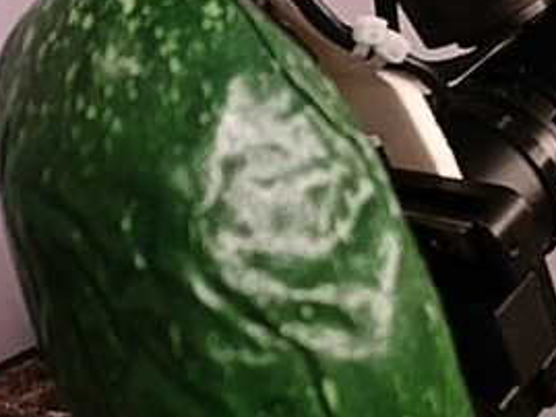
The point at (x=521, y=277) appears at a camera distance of 15.2 cm.
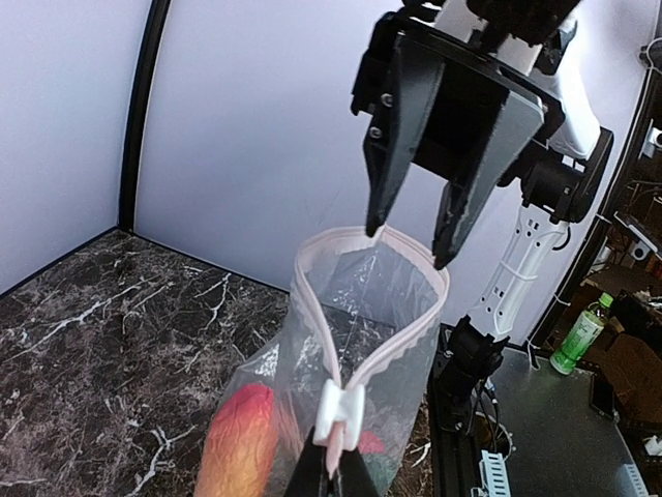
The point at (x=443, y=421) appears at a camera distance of 46.9 cm.
